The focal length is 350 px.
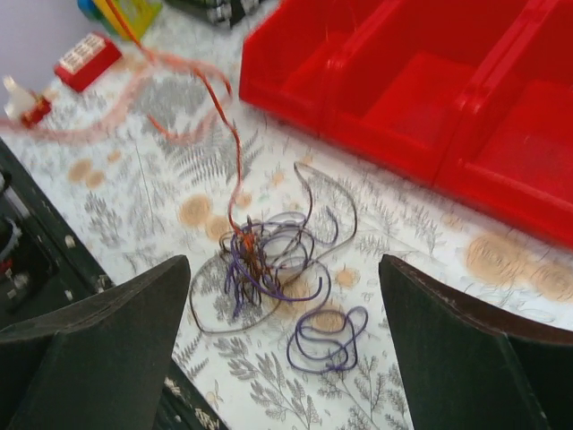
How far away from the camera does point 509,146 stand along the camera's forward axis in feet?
1.024

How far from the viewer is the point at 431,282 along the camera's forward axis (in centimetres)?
11.1

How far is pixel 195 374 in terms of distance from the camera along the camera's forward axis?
0.299 meters

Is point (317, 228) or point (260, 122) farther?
point (260, 122)

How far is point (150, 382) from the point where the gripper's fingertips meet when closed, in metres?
0.066

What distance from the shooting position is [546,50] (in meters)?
0.317

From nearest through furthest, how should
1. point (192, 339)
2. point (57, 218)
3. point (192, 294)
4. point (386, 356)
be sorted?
1. point (386, 356)
2. point (192, 339)
3. point (192, 294)
4. point (57, 218)

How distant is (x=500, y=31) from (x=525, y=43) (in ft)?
0.236

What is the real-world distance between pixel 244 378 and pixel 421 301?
0.730 feet

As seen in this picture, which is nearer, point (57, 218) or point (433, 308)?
point (433, 308)

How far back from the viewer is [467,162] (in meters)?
0.271

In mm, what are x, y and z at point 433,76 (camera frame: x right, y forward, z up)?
(158, 375, 153)

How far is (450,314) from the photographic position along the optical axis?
0.087 m

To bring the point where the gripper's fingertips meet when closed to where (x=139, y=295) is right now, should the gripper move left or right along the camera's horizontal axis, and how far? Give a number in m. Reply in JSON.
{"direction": "left", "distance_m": 0.041}

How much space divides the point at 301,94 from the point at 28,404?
0.405 metres

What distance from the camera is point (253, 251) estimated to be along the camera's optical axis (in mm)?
332

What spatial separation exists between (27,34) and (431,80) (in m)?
0.662

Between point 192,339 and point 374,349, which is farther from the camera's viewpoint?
point 192,339

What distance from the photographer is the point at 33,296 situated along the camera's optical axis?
0.401m

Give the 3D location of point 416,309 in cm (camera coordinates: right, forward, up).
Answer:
(4.0, 10.9, -2.8)

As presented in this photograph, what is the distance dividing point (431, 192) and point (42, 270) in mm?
435

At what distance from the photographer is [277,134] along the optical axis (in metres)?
0.403

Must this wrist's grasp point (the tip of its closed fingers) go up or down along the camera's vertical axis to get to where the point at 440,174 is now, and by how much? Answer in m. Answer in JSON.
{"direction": "up", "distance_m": 0.055}

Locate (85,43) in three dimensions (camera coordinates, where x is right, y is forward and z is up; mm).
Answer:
(-335, 578, 292)

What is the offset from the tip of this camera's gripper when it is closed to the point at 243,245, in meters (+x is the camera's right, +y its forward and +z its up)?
(-0.039, 0.186, -0.006)

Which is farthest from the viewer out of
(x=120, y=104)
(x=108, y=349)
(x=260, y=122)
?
(x=120, y=104)

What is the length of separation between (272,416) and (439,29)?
1.310 feet
